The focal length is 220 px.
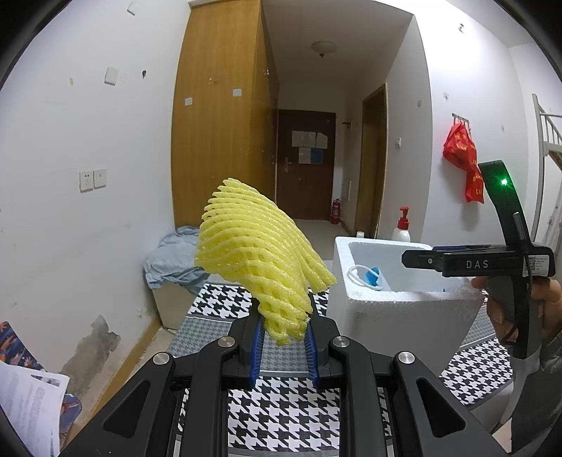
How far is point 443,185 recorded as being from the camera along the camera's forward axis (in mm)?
1215

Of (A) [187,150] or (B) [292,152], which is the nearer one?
(A) [187,150]

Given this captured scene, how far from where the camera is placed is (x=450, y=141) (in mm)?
1031

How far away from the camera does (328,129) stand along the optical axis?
3.459 m

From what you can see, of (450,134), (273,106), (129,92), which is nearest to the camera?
(129,92)

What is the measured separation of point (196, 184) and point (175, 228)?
1.277ft

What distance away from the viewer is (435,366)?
195 mm

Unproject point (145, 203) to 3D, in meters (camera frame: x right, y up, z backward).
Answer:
(-0.835, 0.250, -1.115)

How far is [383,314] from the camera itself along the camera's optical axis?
6.99 inches

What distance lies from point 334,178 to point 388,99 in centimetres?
213.7

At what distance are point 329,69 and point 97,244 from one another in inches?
138.34

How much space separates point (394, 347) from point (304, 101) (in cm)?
412.7

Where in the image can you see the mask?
[374, 278]

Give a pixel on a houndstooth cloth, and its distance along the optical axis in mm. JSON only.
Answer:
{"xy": [292, 408], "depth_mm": 215}

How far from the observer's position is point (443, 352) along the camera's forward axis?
0.185 meters

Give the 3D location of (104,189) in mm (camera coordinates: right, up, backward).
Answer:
(-844, 262, -739)

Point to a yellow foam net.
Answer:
(260, 260)

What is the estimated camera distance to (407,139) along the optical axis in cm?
145.7

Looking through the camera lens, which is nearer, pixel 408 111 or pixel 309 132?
pixel 408 111

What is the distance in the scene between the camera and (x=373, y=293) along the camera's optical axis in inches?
7.27
